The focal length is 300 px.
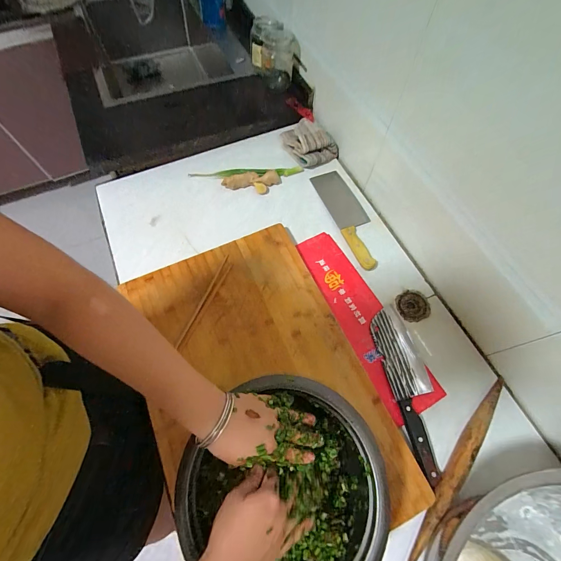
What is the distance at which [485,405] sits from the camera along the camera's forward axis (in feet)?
1.705

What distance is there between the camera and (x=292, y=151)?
0.785 meters

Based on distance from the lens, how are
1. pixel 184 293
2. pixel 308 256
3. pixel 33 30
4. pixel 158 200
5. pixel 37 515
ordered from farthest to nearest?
pixel 33 30
pixel 158 200
pixel 308 256
pixel 184 293
pixel 37 515

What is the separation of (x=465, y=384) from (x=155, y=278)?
0.631 metres

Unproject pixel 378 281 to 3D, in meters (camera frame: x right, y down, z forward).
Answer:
(0.213, 0.003, 0.648)

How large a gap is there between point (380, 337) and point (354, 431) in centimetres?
23.2

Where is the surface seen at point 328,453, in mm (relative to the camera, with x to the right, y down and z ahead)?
(69, 246, 425)

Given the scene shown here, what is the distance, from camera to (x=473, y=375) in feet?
1.784

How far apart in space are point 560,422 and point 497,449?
0.118m

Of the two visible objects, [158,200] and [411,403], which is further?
[158,200]

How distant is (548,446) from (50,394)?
76.7 centimetres

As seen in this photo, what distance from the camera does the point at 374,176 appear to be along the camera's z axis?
27.34 inches

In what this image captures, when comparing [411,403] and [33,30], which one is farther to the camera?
[33,30]

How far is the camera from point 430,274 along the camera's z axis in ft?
2.173

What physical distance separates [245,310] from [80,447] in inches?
12.54

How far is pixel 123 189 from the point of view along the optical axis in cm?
76.3

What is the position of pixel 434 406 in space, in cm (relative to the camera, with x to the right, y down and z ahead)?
(27.9, 22.9, 54.1)

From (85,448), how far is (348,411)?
1.113 feet

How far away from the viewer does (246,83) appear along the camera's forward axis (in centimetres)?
92.2

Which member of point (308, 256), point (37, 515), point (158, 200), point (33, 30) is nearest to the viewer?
point (37, 515)

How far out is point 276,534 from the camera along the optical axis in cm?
31.7

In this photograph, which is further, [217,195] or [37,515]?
[217,195]

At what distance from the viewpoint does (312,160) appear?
0.763 metres
